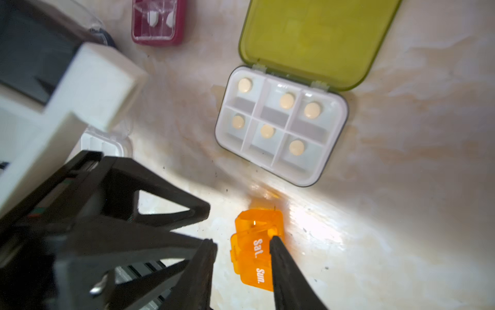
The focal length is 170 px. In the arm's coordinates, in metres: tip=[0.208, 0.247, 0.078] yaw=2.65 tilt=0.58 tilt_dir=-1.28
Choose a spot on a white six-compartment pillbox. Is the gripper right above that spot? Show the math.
White six-compartment pillbox: at (281, 126)
Spot straight below the gripper: (274, 209)
Offset right in the picture ≈ 0.005 m
Offset up in the picture ≈ 0.067 m
Picture right, in the arm's axes = (cos(yaw), sin(yaw)) = (cos(2.65), sin(2.65)) = (-0.882, 0.472)
Picture up, in the arm's axes = (-sin(yaw), cos(yaw)) = (-0.472, -0.882)
Move = offset right × picture right + offset up × picture up = 0.005 × (-0.882, 0.472) + 0.067 × (-0.472, -0.882) = (-0.036, -0.057) m
New position = tip + move = (0.208, 0.247) + (-0.036, -0.057) = (0.172, 0.190) m
Length of the move = √((-0.036)² + (-0.057)²) = 0.067 m
Lined up (within 0.02 m)? 0.067 ≥ 0.02, so no
